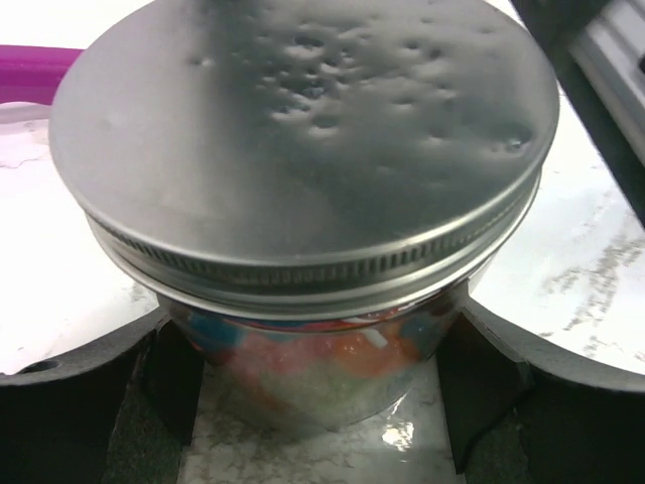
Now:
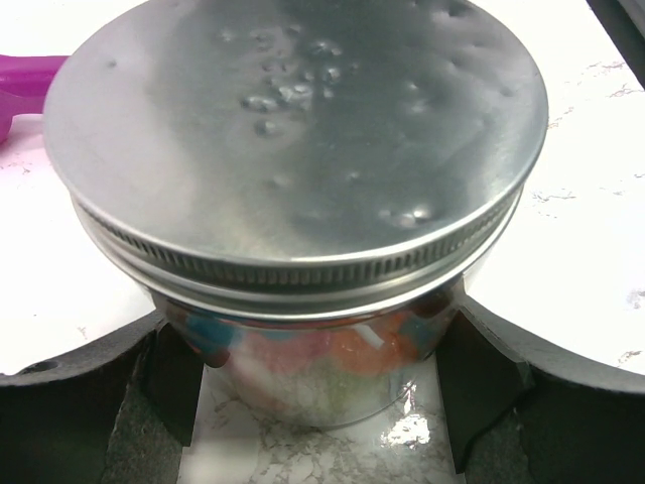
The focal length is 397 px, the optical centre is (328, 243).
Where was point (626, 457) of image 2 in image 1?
on the gripper
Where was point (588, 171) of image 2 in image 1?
hidden
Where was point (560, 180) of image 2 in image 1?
hidden
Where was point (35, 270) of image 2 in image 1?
out of view
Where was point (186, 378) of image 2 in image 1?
on the gripper
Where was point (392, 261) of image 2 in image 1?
moved
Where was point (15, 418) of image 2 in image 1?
on the gripper
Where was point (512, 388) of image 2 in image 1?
on the gripper
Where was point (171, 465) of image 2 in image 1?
on the gripper
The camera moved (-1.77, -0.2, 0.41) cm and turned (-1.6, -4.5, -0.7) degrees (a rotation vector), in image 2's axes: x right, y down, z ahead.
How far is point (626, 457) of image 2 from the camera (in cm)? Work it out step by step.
Match in image 1: it moves with the camera, so can't triangulate
Estimated depth ≈ 5.7 cm
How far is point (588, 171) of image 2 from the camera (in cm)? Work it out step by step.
Match in image 1: hidden, so can't triangulate
Estimated depth ≈ 16.7 cm
